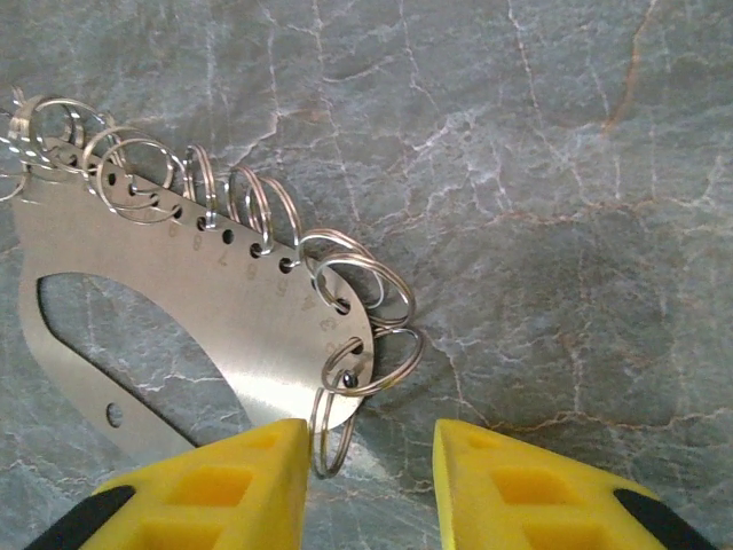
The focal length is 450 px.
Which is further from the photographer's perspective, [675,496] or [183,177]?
[183,177]

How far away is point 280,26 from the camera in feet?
0.38

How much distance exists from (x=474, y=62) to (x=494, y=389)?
69 mm

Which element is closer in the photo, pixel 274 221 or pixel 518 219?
pixel 518 219

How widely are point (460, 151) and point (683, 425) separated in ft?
0.22

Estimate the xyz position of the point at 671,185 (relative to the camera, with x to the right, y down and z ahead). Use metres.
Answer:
(0.054, -0.015, 0.080)

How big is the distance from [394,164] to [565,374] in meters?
0.06

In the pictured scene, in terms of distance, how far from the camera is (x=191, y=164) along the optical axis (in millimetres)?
127

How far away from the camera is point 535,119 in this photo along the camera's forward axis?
8.9 cm

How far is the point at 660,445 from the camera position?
81mm

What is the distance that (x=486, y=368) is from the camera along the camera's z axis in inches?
3.69

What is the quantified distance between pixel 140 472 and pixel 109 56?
0.434 feet

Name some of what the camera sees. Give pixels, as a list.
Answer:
- keyring (195, 309)
- end split ring (332, 430)

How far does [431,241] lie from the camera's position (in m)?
0.10

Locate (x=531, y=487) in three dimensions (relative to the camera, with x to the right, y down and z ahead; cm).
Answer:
(2.6, 3.5, 7.2)

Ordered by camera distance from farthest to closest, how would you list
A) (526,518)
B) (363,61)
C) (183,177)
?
(183,177), (363,61), (526,518)

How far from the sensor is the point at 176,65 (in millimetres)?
129

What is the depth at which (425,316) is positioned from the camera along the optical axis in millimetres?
99
